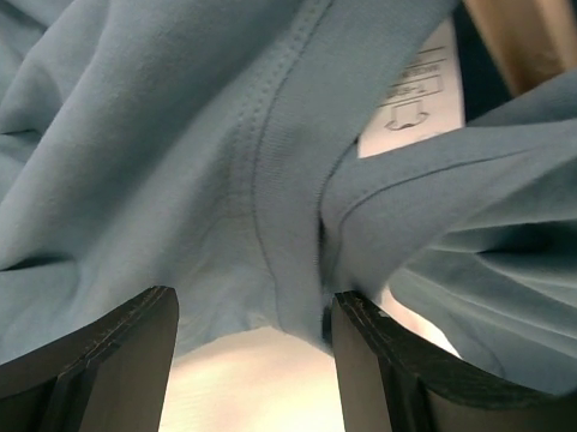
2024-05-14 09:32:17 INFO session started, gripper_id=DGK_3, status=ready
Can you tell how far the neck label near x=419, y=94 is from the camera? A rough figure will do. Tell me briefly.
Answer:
Approximately 12 cm.
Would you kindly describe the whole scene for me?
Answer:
A close-up view shows folded and rumpled grey-blue fabric with a stitched seam, resting over a pale surface. A white tag with dark print is partly visible near the top right, beside a blurry tan object. Two dark gripper fingers reach in from the bottom of the frame.
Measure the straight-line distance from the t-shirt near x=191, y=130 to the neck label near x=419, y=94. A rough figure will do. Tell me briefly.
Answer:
Straight line: 7 cm.
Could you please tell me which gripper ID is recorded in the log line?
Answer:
The recorded gripper ID is DGK_3.
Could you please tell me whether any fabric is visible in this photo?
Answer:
Yes, there is fabric.
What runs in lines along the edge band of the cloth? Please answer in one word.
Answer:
Stitching
